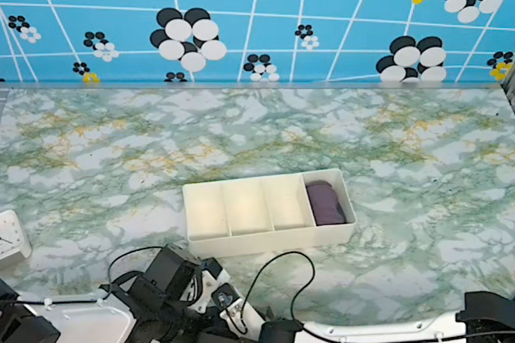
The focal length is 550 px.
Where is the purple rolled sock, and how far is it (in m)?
(325, 203), 0.970 m
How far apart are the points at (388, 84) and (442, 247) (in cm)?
42.0
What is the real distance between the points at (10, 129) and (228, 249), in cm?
53.8
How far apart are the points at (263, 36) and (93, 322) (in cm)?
76.0
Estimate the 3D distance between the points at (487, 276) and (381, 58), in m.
0.510
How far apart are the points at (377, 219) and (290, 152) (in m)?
0.214
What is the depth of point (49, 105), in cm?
119.2
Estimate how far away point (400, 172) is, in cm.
108.2
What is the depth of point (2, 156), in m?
1.105
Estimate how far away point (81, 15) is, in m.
1.134
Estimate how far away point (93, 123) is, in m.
1.162
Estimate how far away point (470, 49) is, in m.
1.192
